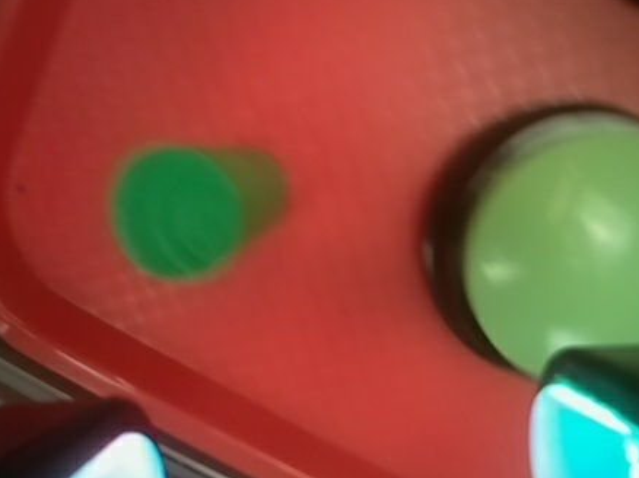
Quick one: depth of the surface at (70, 24)? (in mm) Reply in plain English.

It's 160 mm away.

is the camera less than 200 mm away from the surface at (276, 174)
(Y/N)

Y

Estimate depth: the surface at (162, 286). (in mm) Reply in plain English.

That's 171 mm.

